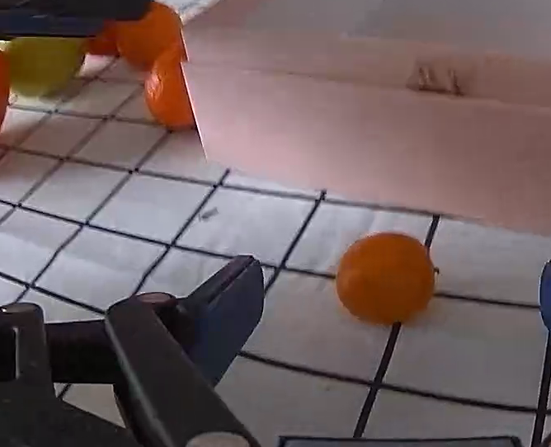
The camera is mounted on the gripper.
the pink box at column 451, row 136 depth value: 20 cm
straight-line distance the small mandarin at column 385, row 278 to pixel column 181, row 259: 9 cm
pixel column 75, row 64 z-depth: 35 cm
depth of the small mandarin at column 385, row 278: 18 cm
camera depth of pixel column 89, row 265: 24 cm
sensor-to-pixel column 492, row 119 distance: 19 cm
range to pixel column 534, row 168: 19 cm
